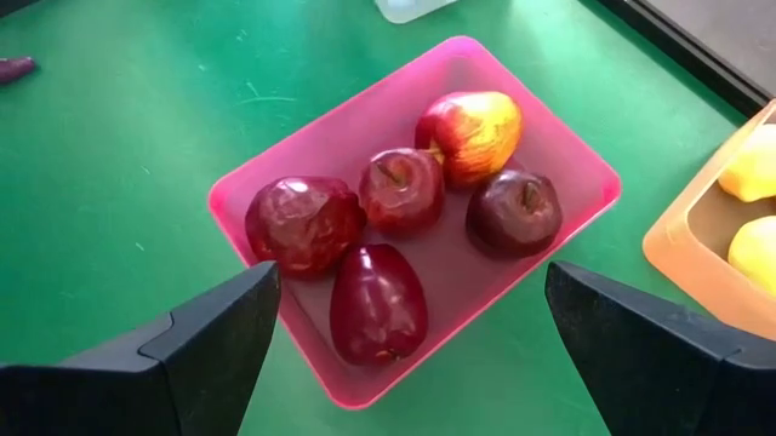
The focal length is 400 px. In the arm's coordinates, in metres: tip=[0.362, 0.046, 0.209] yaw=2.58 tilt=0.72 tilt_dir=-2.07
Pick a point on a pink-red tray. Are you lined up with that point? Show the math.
Pink-red tray: pixel (367, 126)
Going straight down, the gripper lands at: (415, 333)
Offset right in the image ~ -0.038 m
Offset up in the image ~ 0.176 m
Image right, in the arm's axes = (cos(yaw), sin(yaw)) = (cos(2.58), sin(2.58)) = (-0.846, 0.533)
Image up, in the arm's axes = (-sin(yaw), cos(yaw)) = (-0.533, -0.846)
Move = offset right * image right + offset up * image up = -0.038 * (-0.846, 0.533) + 0.176 * (-0.533, -0.846) = (-0.062, -0.169) m
New position = tip + move = (0.362, 0.046) + (-0.062, -0.169) = (0.300, -0.123) m
Distance to move = sqrt((-0.062)**2 + (-0.169)**2) = 0.180 m
Lined up (within 0.02 m)? 0.180 >= 0.02, so no
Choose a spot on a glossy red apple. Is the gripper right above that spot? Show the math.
Glossy red apple: pixel (403, 181)
Going straight down, the gripper lands at: (415, 333)
Offset right in the image ~ -0.007 m
Offset up in the image ~ 0.102 m
Image right, in the arm's axes = (cos(yaw), sin(yaw)) = (cos(2.58), sin(2.58)) = (-0.846, 0.533)
Image up, in the arm's axes = (-sin(yaw), cos(yaw)) = (-0.533, -0.846)
Move = offset right * image right + offset up * image up = -0.007 * (-0.846, 0.533) + 0.102 * (-0.533, -0.846) = (-0.048, -0.090) m
New position = tip + move = (0.362, 0.046) + (-0.048, -0.090) = (0.314, -0.044) m
Distance to move = sqrt((-0.048)**2 + (-0.090)**2) = 0.102 m
Lined up (within 0.02 m)? 0.102 >= 0.02, so no
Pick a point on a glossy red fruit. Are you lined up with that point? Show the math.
Glossy red fruit: pixel (378, 313)
Going straight down, the gripper lands at: (415, 333)
Offset right in the image ~ -0.025 m
Offset up in the image ~ 0.013 m
Image right, in the arm's axes = (cos(yaw), sin(yaw)) = (cos(2.58), sin(2.58)) = (-0.846, 0.533)
Image up, in the arm's axes = (-sin(yaw), cos(yaw)) = (-0.533, -0.846)
Move = offset right * image right + offset up * image up = -0.025 * (-0.846, 0.533) + 0.013 * (-0.533, -0.846) = (0.014, -0.024) m
New position = tip + move = (0.362, 0.046) + (0.014, -0.024) = (0.376, 0.022) m
Distance to move = sqrt(0.014**2 + (-0.024)**2) = 0.028 m
Lined up (within 0.02 m)? 0.028 >= 0.02, so no
